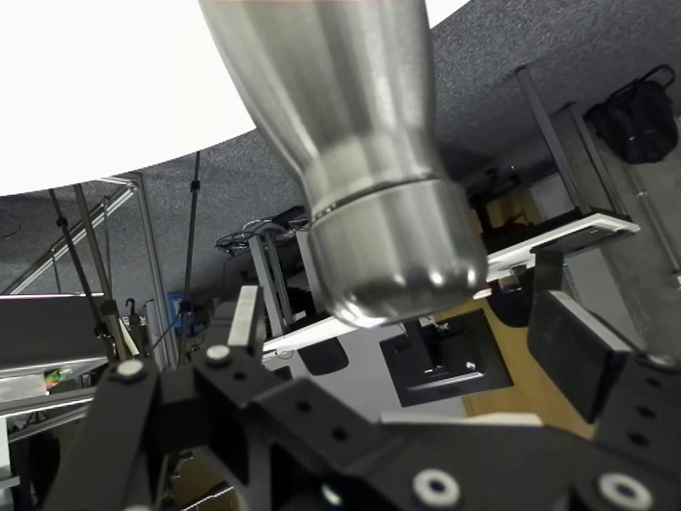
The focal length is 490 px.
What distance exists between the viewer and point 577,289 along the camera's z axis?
3171mm

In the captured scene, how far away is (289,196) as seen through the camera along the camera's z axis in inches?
105.96

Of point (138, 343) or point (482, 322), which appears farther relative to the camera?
point (482, 322)

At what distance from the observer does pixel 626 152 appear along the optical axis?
9.410ft

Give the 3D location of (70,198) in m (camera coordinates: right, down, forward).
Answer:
(-1.180, -0.251, 2.015)

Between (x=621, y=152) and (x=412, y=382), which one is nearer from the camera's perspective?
(x=412, y=382)

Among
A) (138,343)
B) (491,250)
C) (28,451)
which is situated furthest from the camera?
(28,451)

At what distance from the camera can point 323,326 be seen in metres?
2.857

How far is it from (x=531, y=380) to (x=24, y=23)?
144.36 inches

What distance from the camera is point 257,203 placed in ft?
8.703

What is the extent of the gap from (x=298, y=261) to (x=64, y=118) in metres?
3.313

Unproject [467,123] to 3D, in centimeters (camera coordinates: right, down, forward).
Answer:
(62.2, -65.3, 248.5)

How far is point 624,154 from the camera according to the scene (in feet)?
9.432

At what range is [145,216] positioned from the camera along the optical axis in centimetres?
195.1

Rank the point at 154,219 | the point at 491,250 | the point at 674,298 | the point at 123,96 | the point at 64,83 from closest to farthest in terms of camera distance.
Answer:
the point at 64,83 → the point at 123,96 → the point at 491,250 → the point at 154,219 → the point at 674,298

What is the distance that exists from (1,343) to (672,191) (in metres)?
3.374

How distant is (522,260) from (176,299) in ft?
8.784

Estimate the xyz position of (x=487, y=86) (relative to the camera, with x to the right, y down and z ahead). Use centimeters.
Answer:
(63.0, -73.1, 218.3)

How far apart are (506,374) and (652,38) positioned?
1571 millimetres

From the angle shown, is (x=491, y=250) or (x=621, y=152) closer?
(x=491, y=250)

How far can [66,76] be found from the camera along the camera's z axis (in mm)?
408

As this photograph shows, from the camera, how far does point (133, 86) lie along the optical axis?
1.460 feet

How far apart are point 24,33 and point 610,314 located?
10.888 feet
